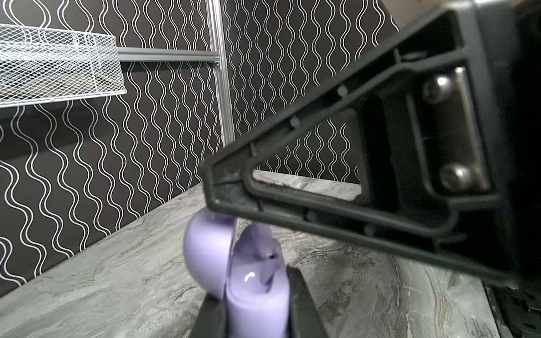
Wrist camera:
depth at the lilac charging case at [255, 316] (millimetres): 67
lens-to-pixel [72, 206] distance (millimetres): 533
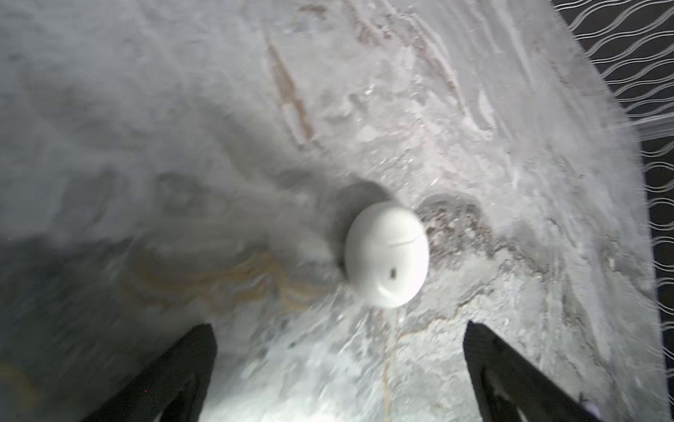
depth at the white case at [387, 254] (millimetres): 127
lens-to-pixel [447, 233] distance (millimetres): 186
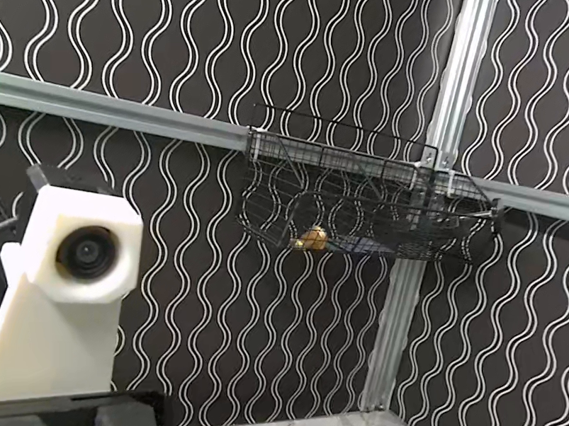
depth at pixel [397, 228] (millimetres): 778
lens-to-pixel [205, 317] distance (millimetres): 693
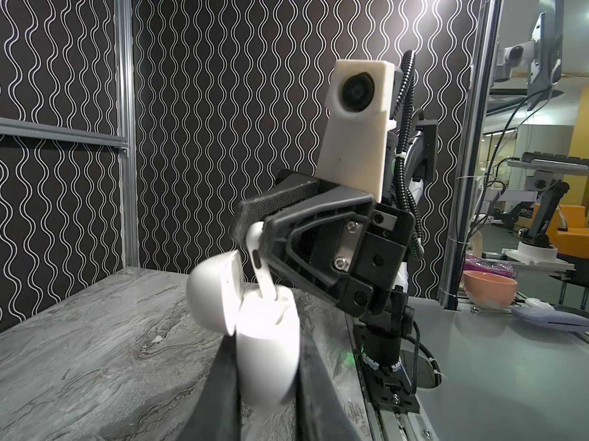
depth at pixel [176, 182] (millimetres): 796
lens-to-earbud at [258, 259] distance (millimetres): 101
